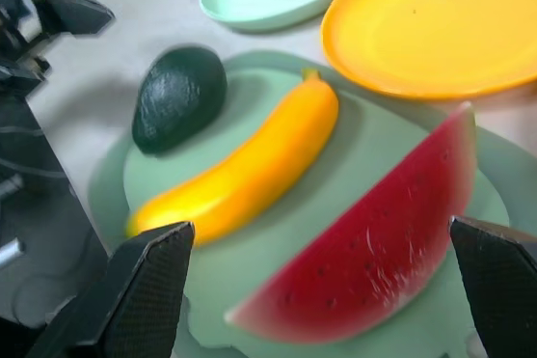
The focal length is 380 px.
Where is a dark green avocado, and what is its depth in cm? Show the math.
Pixel: (181, 97)
Endpoints: (134, 140), (217, 57)
Apparent size = √((217 - 134)² + (140 - 57)²) = 117 px
Actual size ≈ 8.9 cm
Distance = focal length × actual size / apparent size = 380 × 8.9 / 117 = 28.9 cm
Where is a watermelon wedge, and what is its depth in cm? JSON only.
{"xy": [374, 260], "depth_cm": 15.5}
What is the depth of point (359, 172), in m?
0.24
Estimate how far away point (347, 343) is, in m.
0.18
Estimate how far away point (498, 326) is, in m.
0.08
